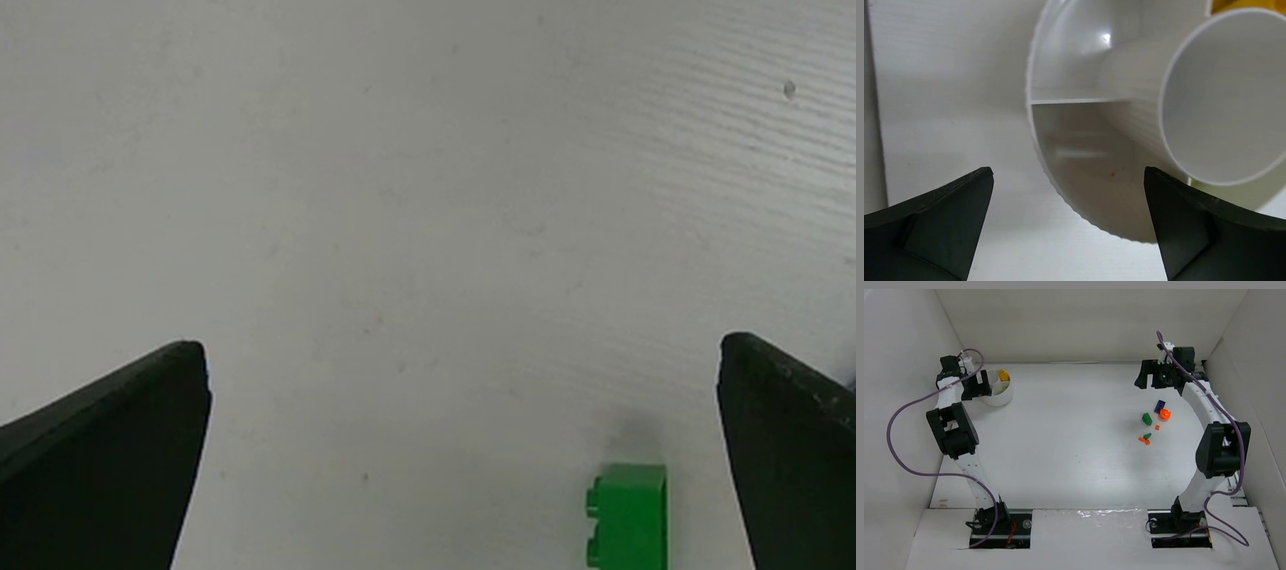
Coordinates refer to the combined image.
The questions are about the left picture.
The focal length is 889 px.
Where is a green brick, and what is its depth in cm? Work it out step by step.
Location: (630, 546)
Edges: (588, 552), (668, 552)
Apparent size = 668 - 588 = 80 px
Physical size: about 2.6 cm
Distance from the camera = focal length * physical size / apparent size = 889 * 2.6 / 80 = 28.9 cm
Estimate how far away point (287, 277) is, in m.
0.34
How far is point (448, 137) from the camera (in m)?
0.32
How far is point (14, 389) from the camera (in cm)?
37.1
